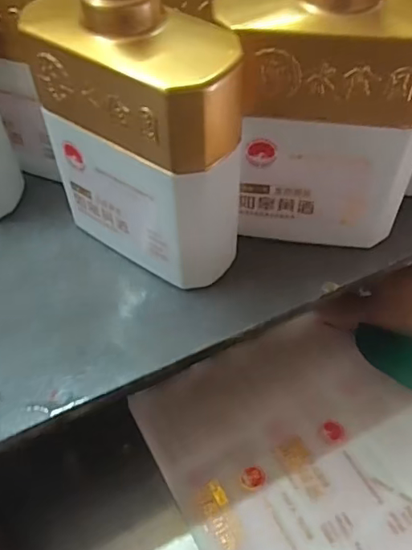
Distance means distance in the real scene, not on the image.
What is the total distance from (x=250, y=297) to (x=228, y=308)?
1.6 centimetres

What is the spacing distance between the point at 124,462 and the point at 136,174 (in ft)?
0.728

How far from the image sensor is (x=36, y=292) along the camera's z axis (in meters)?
0.325

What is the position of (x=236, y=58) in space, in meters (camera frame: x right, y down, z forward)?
(0.013, -0.091, 0.229)

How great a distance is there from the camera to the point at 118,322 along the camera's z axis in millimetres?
312

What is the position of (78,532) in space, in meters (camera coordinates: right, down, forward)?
(-0.087, 0.175, 0.352)

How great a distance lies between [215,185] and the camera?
0.270 metres

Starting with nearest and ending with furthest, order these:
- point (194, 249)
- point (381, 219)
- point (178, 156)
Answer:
point (178, 156) < point (194, 249) < point (381, 219)

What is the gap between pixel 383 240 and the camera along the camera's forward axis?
338 mm

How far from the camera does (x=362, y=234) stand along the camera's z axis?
13.03 inches

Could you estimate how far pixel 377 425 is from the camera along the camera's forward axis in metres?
0.390

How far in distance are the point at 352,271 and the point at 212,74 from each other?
15.9 cm

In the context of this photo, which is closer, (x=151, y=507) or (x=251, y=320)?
(x=251, y=320)

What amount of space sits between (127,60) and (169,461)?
268 mm

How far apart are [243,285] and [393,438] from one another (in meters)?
0.168

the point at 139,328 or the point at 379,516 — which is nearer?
the point at 139,328

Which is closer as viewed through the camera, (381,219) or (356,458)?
(381,219)

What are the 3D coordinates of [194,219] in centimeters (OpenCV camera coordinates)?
(-0.6, -2.9, 27.7)

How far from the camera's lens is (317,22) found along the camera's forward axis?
24.1cm

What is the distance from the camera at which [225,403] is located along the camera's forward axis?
40.4cm

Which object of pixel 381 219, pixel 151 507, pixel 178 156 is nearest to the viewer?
pixel 178 156

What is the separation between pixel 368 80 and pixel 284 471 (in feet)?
0.849

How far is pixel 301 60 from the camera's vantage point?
249 mm
